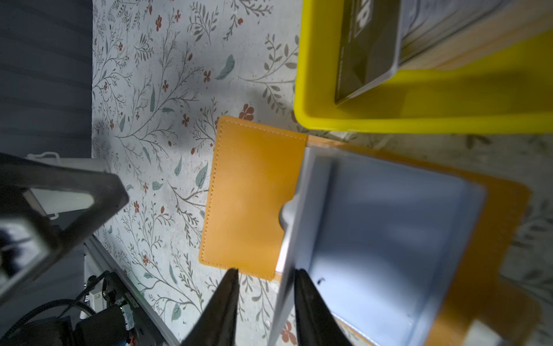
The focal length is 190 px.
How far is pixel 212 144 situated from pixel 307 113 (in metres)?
0.13

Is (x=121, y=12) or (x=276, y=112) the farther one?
(x=121, y=12)

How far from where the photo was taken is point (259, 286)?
16.8 cm

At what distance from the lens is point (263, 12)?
156 millimetres

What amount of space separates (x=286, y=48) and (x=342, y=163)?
0.302 ft

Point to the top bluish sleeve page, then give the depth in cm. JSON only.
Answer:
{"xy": [373, 224], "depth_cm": 10.7}

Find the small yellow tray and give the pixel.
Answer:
(419,120)

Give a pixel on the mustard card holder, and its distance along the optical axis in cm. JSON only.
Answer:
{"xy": [251, 195], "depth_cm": 13.1}

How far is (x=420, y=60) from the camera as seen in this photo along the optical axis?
0.296 ft

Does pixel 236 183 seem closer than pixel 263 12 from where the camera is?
Yes

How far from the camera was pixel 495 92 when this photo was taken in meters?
0.09

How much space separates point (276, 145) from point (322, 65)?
0.05 metres

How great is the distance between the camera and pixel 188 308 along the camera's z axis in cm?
23.2

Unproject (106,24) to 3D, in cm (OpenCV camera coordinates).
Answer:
(-29.8, -25.2, 35.8)

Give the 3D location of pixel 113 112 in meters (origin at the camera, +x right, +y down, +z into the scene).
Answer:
(-0.280, -0.096, 0.352)

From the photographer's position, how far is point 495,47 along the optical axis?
0.07 meters

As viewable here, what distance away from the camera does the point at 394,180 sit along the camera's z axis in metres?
0.10

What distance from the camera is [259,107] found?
16.2cm

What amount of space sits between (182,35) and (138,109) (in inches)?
5.34

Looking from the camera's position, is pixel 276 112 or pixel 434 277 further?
pixel 276 112
